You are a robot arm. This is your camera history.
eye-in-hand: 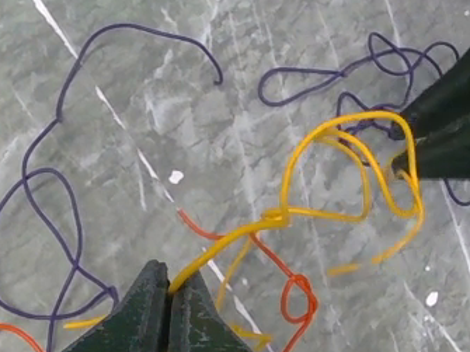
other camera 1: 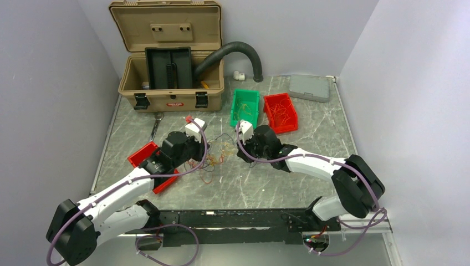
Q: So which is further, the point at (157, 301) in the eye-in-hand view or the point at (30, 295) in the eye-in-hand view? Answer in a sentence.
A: Comparing how far the point at (157, 301) in the eye-in-hand view and the point at (30, 295) in the eye-in-hand view are from the camera, the farther is the point at (30, 295) in the eye-in-hand view.
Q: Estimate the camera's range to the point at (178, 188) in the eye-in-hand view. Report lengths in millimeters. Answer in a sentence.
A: The range from the camera to the point at (178, 188) in the eye-in-hand view is 297 mm.
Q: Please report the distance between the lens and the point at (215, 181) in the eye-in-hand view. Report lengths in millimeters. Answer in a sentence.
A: Measured from the camera, the point at (215, 181) in the eye-in-hand view is 303 mm away.
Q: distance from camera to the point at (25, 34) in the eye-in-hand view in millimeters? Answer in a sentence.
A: Seen from the camera, the point at (25, 34) in the eye-in-hand view lies at a depth of 305 mm.
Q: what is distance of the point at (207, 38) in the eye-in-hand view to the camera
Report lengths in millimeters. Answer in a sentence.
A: The camera's distance to the point at (207, 38) in the eye-in-hand view comes out to 326 mm.
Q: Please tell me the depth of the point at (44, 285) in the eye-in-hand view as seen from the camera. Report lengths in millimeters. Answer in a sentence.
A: Judging by eye, the point at (44, 285) in the eye-in-hand view is 271 mm from the camera.
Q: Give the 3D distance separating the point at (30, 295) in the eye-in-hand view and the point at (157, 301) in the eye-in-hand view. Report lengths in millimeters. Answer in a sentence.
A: From the point at (30, 295) in the eye-in-hand view to the point at (157, 301) in the eye-in-hand view it is 178 mm.
